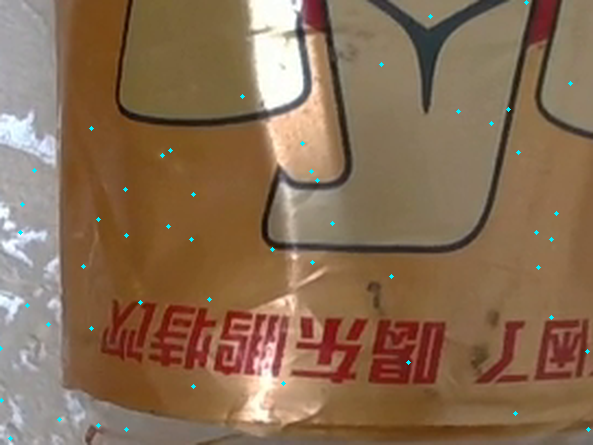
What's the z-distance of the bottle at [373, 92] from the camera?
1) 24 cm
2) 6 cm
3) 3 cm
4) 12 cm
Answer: 2
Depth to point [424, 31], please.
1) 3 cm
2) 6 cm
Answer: 2
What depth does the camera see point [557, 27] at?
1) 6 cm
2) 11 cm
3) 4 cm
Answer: 1
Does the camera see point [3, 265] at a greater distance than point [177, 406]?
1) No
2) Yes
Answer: 2
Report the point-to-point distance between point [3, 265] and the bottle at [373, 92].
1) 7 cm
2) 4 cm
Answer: 1
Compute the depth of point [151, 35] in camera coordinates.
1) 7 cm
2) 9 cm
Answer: 1
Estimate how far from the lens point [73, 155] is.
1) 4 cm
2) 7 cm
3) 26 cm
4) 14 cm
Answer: 2
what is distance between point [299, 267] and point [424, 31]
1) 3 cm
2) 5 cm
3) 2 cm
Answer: 3
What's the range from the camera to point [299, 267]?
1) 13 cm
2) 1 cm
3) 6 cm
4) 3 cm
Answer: 3
